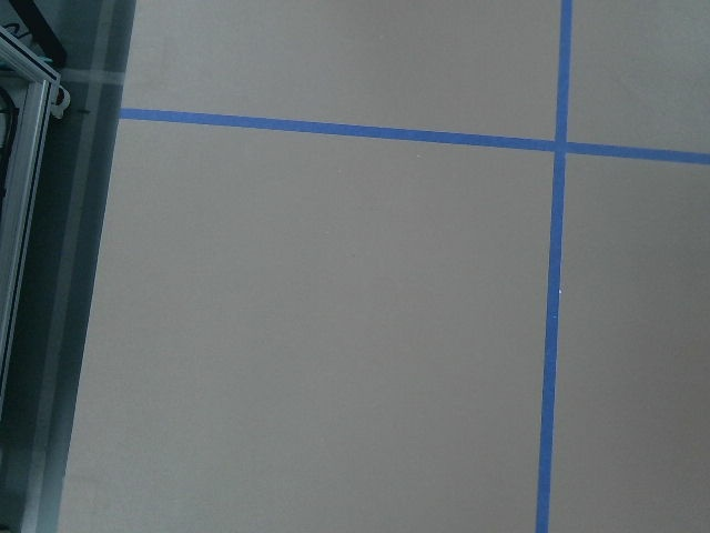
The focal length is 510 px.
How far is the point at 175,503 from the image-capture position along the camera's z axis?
0.432 m

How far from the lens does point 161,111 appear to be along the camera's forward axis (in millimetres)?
468

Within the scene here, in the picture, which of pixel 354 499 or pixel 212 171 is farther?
pixel 212 171

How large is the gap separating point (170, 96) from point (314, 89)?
0.132 metres

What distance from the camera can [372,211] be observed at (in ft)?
1.486

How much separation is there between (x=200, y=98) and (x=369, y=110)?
155 millimetres

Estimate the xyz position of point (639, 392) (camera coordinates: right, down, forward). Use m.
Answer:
(0.238, 0.103, 0.429)

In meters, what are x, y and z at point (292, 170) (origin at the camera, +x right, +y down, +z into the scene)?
(-0.056, -0.088, 0.459)

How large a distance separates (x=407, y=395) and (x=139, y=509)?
24.5 centimetres

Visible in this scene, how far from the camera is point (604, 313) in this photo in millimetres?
437

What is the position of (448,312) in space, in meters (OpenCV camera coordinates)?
(0.080, 0.038, 0.442)

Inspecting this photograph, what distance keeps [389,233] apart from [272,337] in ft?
0.445

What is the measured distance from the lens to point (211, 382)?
17.39 inches

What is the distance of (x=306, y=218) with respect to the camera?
0.454 meters

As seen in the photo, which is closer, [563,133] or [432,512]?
[432,512]

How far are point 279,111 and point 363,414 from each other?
10.93 inches

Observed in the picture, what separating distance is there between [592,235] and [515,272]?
74 mm

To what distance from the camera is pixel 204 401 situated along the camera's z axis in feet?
1.444

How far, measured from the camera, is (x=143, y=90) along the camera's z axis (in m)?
0.472

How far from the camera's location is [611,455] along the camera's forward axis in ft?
1.394
